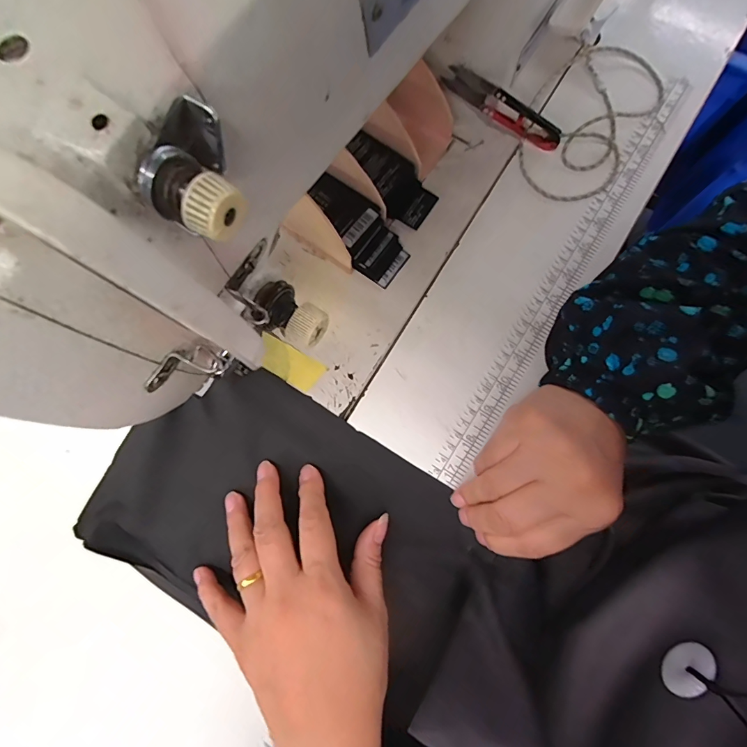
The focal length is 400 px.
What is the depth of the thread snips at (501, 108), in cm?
31.1
